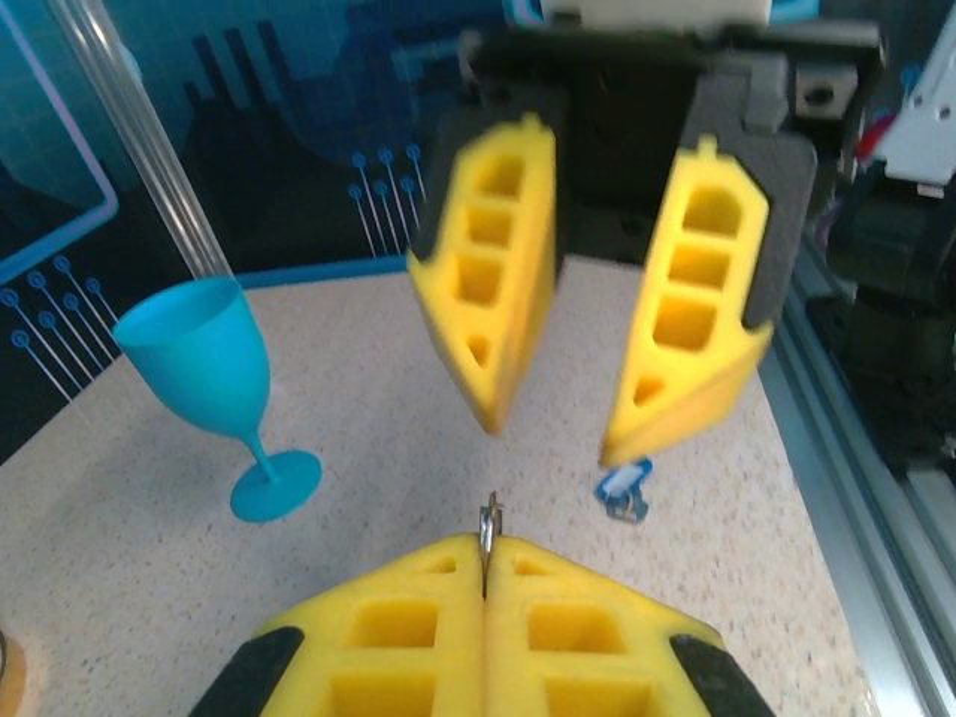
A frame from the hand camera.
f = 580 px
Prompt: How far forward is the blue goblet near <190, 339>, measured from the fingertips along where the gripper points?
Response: 23.6 cm

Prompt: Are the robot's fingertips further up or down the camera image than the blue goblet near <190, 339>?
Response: down

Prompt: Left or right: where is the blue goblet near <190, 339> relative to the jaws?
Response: left

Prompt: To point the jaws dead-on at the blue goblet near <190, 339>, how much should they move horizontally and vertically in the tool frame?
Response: left 17.4 cm, down 7.2 cm

